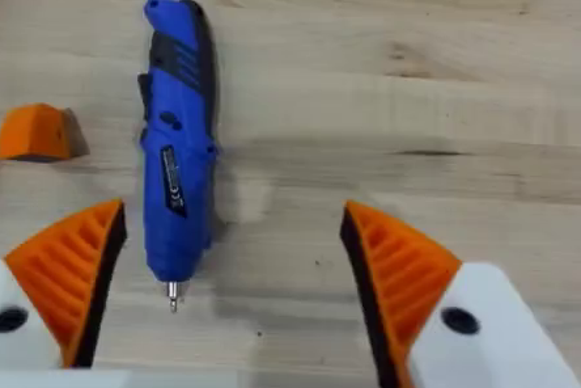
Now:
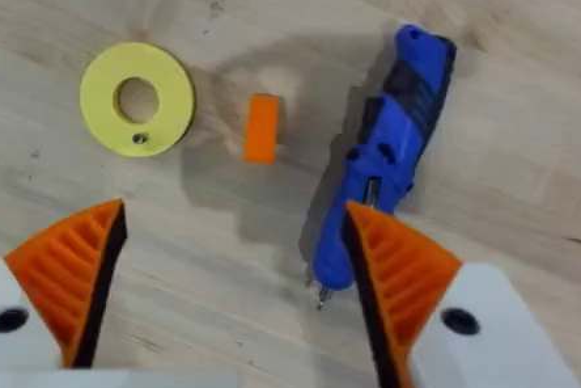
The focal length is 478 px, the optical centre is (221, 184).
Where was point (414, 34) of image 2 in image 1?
[154, 3]
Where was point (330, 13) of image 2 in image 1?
[85, 19]
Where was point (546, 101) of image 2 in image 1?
[315, 33]
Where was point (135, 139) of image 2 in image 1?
out of view
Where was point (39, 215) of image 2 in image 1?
out of view
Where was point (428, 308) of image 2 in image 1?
on the gripper
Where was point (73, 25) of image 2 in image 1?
out of view
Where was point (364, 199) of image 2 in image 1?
[166, 173]
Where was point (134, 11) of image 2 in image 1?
out of view
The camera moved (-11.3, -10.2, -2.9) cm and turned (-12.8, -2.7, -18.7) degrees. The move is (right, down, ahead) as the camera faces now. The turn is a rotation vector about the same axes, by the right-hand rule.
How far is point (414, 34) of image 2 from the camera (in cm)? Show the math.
Match in image 1: (154, 3)
Lens distortion: small
With the camera's turn undone = (154, 3) rotated by (12.8, 2.7, 18.7) degrees = (257, -141)
Shift in y = -141 - 34 = -175 px
Pixels from centre = -141 - 184 = -325 px
Depth = (focal length × move down - pixels from centre × move ahead) / shift = (478 × (-10.2) - (-325) × (-2.9)) / (-175) = (-4875.6 - 942.5) / (-175) = -5818.1 / (-175) = 33.2 cm
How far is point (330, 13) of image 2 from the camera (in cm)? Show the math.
Match in image 1: (85, 19)
Lens distortion: small
With the camera's turn undone = (85, 19) rotated by (12.8, 2.7, 18.7) degrees = (179, -146)
Shift in y = -146 - 13 = -159 px
Pixels from centre = -146 - 184 = -330 px
Depth = (focal length × move down - pixels from centre × move ahead) / shift = (478 × (-10.2) - (-330) × (-2.9)) / (-159) = (-4875.6 - 957) / (-159) = -5832.6 / (-159) = 36.7 cm
